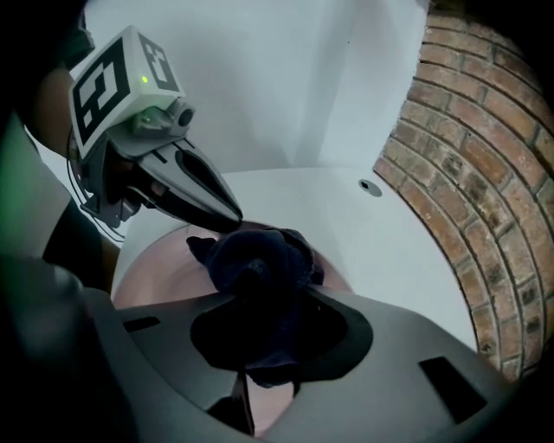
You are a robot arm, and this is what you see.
Prompt: Pixel (241, 137) to pixel (245, 267), how far (m)? Tell me briefly.
Response: The real-world distance between pixel (241, 137) and pixel (245, 267) is approximately 0.337 m.

Prompt: Pixel (283, 214) to pixel (248, 131), how far (m)? Tell me briefly.
Response: The real-world distance between pixel (283, 214) and pixel (248, 131) is approximately 0.249 m.

Prompt: Pixel (294, 171) to pixel (227, 144), how far (m)? Tell me briefly.
Response: The real-world distance between pixel (294, 171) and pixel (227, 144) is approximately 0.201 m.

Prompt: Does pixel (241, 137) sit beyond the 0.7 m mark from the camera? Reply YES or NO.
Response: NO

Prompt: When you look at this photo, can you tell me which of the two, pixel (270, 178) or pixel (245, 267), is positioned farther away from the camera that took it? Tell me briefly.
Response: Of the pair pixel (270, 178) and pixel (245, 267), the one farther out is pixel (270, 178).

Prompt: What depth does the camera see pixel (283, 214) at (m)? Tell me briefly.
Response: In this image, the depth of pixel (283, 214) is roughly 0.204 m.

Prompt: Could you estimate how far pixel (248, 131) is from the camera (m)? Tell me briefly.
Response: The range from the camera to pixel (248, 131) is 0.292 m.

Prompt: Give the depth of pixel (227, 144) relative to the camera. I need it in m. Tell me briefly.
Response: The depth of pixel (227, 144) is 0.310 m.

